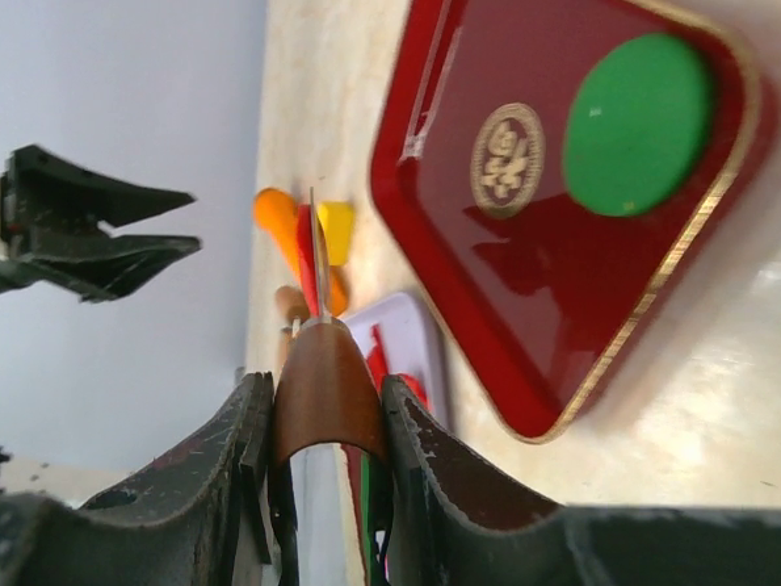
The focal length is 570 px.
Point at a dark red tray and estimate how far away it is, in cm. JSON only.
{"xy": [548, 279], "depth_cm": 25.4}
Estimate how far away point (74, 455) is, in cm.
100.7
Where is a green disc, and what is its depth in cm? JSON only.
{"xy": [641, 112], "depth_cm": 19.5}
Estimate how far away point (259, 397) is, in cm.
12.3
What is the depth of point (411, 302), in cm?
36.7
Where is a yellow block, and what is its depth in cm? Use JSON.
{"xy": [335, 210], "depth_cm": 48.0}
